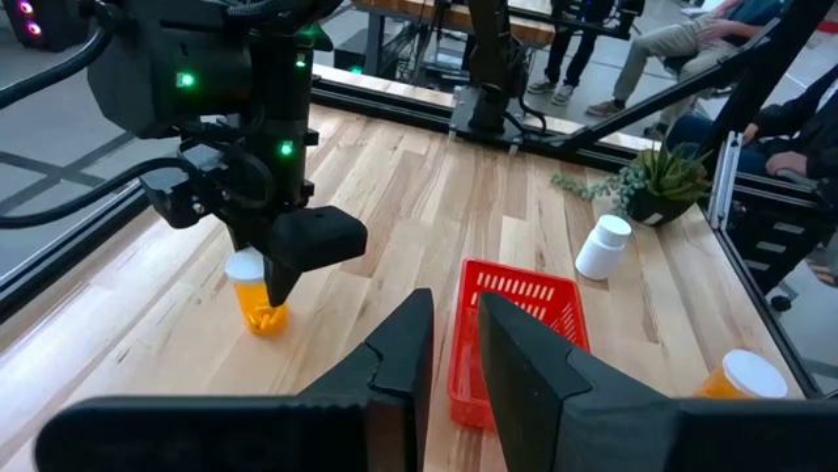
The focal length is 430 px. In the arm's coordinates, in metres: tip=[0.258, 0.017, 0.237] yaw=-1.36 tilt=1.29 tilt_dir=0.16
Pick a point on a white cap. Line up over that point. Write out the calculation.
White cap: pixel (752, 374)
Spot straight below the gripper: below the image
Gap right in the image ≈ 0.288 m
Gap up in the image ≈ 0.135 m
Image right, in the arm's axes = (cos(yaw), sin(yaw)) = (cos(-1.36), sin(-1.36)) = (0.209, -0.978)
Image up, in the arm's axes = (-sin(yaw), cos(yaw)) = (0.978, 0.209)
Move = gap right × image right + gap up × image up = 0.288 × (0.209, -0.978) + 0.135 × (0.978, 0.209) = (0.192, -0.253) m
New position = tip + move = (0.258, 0.017) + (0.192, -0.253) = (0.450, -0.236) m
Distance to move = √(0.192² + (-0.253)²) = 0.318 m
Lined up already (within 0.02 m)? 0.318 ≥ 0.02, so no
